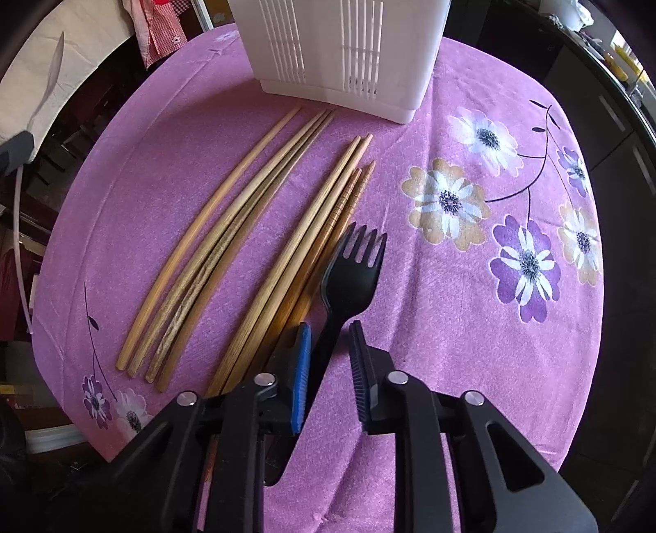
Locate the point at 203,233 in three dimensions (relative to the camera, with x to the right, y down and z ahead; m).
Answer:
(-0.079, -0.024, 0.149)

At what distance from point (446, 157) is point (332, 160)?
81 millimetres

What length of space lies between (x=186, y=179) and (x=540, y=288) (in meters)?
0.27

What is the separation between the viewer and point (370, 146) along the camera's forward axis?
15.7cm

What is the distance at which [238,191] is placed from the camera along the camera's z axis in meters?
0.15

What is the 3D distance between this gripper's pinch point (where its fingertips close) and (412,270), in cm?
6.0

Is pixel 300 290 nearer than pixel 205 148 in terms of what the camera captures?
Yes

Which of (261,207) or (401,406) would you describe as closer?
(401,406)

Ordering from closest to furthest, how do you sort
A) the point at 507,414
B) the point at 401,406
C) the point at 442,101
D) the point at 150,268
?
1. the point at 401,406
2. the point at 507,414
3. the point at 150,268
4. the point at 442,101

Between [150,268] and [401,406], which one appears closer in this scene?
[401,406]

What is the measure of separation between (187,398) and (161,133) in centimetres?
23.8

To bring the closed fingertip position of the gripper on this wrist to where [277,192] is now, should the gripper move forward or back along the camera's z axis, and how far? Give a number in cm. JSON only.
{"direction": "forward", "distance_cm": 2.2}

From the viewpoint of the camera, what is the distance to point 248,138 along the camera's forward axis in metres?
0.17

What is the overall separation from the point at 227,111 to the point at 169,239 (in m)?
0.12

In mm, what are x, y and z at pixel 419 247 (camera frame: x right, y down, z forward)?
(54, -13, 138)

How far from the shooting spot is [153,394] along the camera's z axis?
0.410 feet

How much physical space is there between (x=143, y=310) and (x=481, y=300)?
0.705 ft

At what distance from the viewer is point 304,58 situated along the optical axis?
12.7cm

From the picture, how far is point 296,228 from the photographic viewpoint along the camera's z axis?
142 millimetres

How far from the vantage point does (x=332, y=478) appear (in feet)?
0.36

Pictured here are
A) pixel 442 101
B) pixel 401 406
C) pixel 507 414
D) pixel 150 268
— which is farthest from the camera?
pixel 442 101

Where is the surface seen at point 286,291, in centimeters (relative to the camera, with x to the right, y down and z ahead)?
(-2.1, 1.1, 13.5)

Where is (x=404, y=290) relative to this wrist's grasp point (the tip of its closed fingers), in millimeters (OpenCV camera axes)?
(42, -25, 4)

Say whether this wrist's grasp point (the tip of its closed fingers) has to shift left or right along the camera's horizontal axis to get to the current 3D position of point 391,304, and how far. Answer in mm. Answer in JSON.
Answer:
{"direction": "right", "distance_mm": 34}

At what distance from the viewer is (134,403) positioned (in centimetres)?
12.3

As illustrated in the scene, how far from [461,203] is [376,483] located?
18.2 centimetres

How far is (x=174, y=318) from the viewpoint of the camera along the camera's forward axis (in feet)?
0.44
